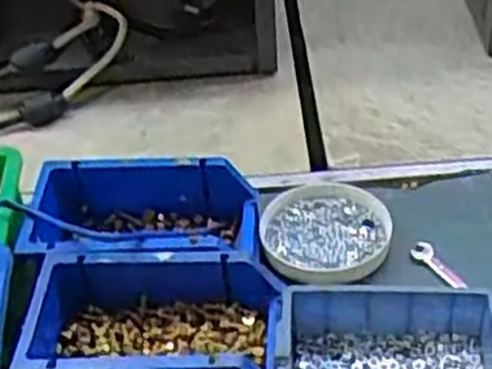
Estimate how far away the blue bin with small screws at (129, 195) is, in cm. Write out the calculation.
Opposite edges: (29, 204), (257, 204)
Real size ≈ 17.2 cm
Size in pixels = 257 - 29 = 228 px
Focal length ≈ 840 px
Distance from the camera = focal length · real size / size in pixels = 840 · 17.2 / 228 = 63.4 cm
